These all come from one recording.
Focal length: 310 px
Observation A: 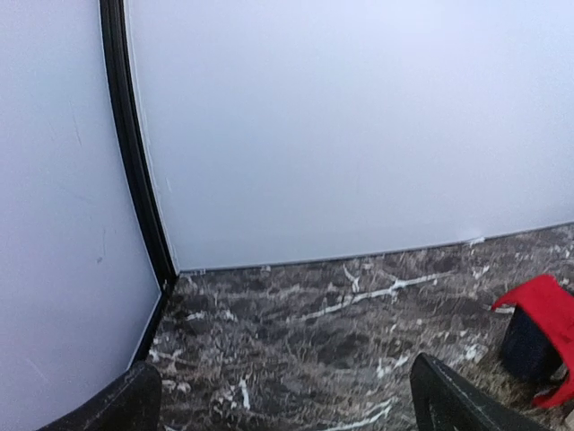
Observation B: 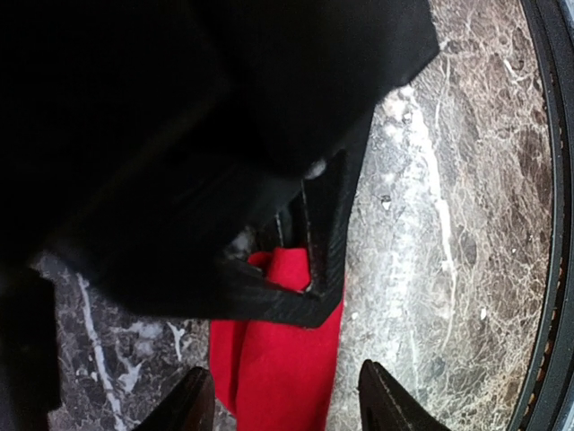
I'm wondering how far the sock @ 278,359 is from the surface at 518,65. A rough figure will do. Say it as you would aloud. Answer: Nineteen centimetres.
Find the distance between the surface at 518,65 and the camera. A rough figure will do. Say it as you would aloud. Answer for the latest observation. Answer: Twelve centimetres.
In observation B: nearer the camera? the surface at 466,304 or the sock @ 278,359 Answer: The sock @ 278,359.
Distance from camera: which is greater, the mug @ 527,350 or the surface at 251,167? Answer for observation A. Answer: The surface at 251,167.
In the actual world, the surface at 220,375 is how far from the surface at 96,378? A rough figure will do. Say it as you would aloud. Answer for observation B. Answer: Seven centimetres.
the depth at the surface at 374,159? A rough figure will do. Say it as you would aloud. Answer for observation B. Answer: Twelve centimetres.
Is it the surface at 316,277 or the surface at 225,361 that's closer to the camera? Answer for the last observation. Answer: The surface at 316,277.
